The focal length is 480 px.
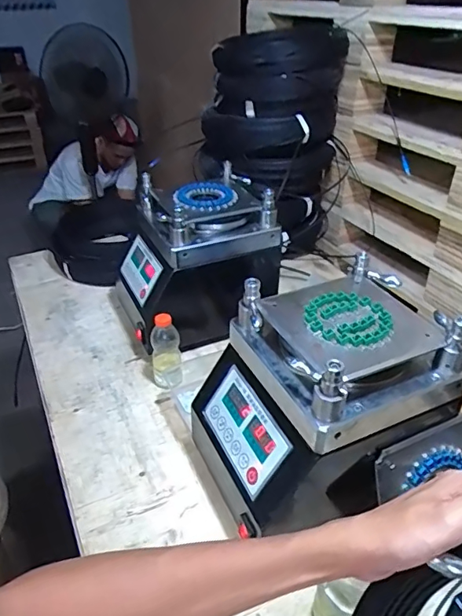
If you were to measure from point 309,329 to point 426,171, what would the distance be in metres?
0.748

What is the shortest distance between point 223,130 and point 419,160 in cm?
47.6

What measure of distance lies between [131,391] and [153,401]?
0.209ft

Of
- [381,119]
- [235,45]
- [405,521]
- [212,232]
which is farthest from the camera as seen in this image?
[381,119]

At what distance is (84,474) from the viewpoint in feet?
2.390

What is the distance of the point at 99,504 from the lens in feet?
2.244

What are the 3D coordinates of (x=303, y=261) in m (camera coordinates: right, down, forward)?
(0.194, -0.124, 1.284)

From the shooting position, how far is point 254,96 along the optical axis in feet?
3.588

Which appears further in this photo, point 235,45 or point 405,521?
point 235,45

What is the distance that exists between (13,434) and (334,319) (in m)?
1.472

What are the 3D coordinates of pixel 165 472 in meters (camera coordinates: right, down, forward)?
(-0.100, 0.250, 0.733)

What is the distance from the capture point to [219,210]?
2.875ft

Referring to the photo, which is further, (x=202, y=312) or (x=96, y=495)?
(x=202, y=312)

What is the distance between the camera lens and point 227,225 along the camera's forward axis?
0.886 m

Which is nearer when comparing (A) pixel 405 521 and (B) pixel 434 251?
(A) pixel 405 521

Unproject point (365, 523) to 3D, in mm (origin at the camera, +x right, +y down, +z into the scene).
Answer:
(100, 161, 359)

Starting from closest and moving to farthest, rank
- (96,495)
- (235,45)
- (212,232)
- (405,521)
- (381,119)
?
(405,521), (96,495), (212,232), (235,45), (381,119)

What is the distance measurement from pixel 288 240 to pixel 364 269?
53.7 cm

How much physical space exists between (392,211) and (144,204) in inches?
30.67

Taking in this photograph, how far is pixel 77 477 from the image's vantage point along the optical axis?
0.724 m

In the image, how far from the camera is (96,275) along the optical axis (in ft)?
3.920

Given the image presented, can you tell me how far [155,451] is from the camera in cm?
76.7

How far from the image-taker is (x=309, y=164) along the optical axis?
1.194 metres
